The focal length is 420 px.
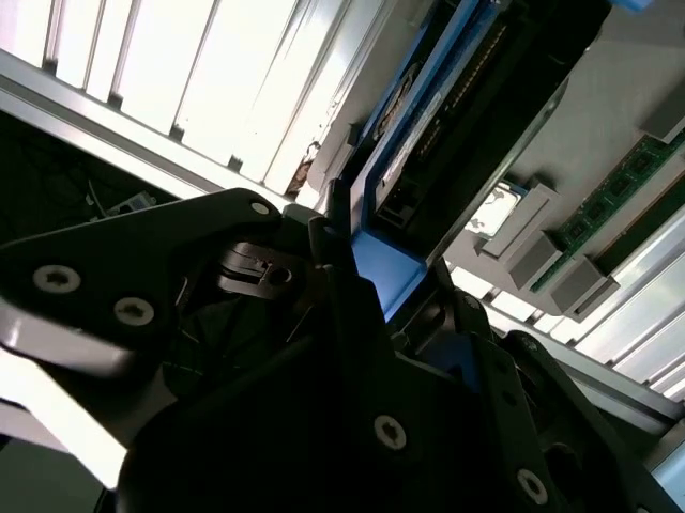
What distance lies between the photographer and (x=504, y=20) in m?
0.11

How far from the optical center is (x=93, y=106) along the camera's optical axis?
254mm

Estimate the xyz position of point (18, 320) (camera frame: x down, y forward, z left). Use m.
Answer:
(0.009, 0.059, 0.046)

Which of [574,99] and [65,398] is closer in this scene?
[65,398]

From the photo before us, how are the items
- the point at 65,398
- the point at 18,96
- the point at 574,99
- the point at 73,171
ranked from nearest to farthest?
the point at 65,398, the point at 574,99, the point at 18,96, the point at 73,171

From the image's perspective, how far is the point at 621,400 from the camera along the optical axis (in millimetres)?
350

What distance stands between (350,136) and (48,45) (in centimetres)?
18.1

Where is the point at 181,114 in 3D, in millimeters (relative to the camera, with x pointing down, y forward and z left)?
(-85, 255, 97)

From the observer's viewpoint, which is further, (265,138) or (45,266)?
(265,138)

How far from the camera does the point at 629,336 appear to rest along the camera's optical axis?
12.33 inches

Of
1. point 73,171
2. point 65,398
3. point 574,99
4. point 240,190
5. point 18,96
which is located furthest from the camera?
point 73,171

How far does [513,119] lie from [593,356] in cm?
28.7

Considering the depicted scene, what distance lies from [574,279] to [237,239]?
0.817ft

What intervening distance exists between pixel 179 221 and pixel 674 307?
34.6 cm

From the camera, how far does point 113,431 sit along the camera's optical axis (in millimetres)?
60

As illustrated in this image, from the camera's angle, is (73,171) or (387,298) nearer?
(387,298)

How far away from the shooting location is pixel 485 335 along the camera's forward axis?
4.53 inches

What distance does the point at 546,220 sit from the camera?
26.4cm

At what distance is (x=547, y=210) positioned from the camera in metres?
0.25

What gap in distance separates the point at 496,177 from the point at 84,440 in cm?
10.7

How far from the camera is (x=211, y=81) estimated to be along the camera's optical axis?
24.4 centimetres

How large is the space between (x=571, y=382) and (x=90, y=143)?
0.29 metres

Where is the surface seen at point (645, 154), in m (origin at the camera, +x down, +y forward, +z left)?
(-0.055, 0.228, -0.166)
